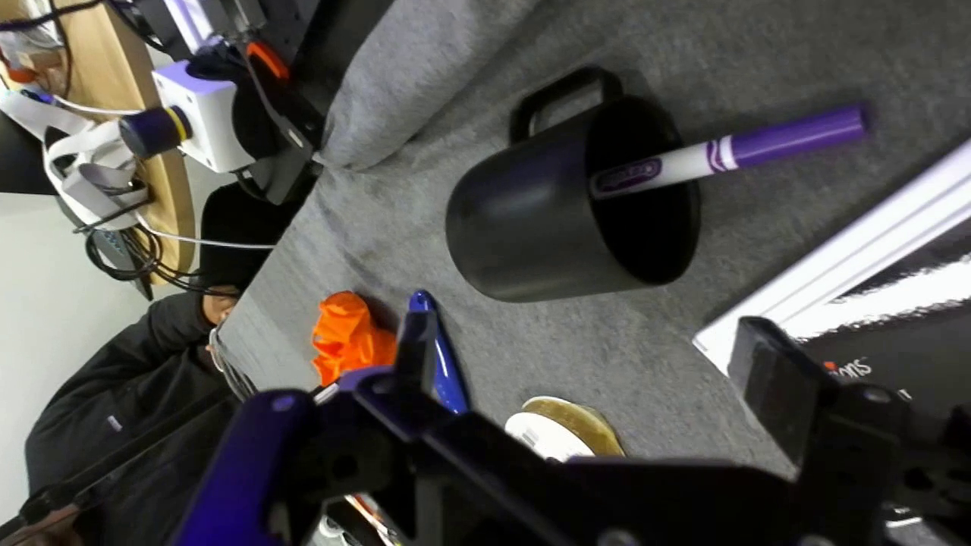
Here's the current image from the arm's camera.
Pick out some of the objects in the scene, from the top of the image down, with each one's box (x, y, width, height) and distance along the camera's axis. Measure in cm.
- black mug: [446, 67, 253, 235]; 24.2 cm
- white VR headset: [0, 93, 150, 138]; 73.7 cm
- purple marker: [591, 105, 275, 94]; 23.4 cm
- orange cloth: [312, 291, 85, 95]; 48.7 cm

